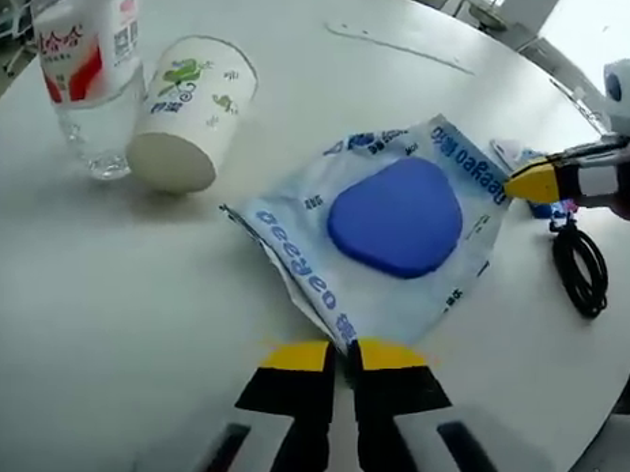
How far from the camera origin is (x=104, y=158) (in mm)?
132

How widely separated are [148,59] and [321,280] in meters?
0.278

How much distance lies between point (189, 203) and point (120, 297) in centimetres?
6.7

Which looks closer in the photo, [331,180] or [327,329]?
[327,329]

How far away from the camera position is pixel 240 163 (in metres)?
0.178

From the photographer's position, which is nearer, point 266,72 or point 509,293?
point 509,293

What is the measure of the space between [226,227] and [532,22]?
10.322 feet

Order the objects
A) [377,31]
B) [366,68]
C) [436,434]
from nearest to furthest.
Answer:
[436,434] → [366,68] → [377,31]

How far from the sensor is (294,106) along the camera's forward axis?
220 mm

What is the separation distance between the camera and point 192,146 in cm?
12.0

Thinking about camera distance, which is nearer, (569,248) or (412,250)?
(412,250)

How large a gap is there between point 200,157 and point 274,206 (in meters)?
0.048

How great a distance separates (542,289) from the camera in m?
0.185

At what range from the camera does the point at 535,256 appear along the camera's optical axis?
0.664 ft

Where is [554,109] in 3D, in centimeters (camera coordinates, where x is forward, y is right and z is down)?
(52.9, 65.9, -34.3)

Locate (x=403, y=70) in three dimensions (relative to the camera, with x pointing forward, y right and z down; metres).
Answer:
(0.317, 0.112, -0.216)

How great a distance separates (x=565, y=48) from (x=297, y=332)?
3034mm

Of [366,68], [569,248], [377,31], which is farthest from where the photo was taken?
[377,31]

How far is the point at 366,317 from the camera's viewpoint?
0.462 feet

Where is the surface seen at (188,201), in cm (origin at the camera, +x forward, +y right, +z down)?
(15.5, -7.4, -1.9)

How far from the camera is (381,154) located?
0.201 m

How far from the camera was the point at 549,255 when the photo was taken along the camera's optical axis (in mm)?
209

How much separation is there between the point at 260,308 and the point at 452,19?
3.748ft
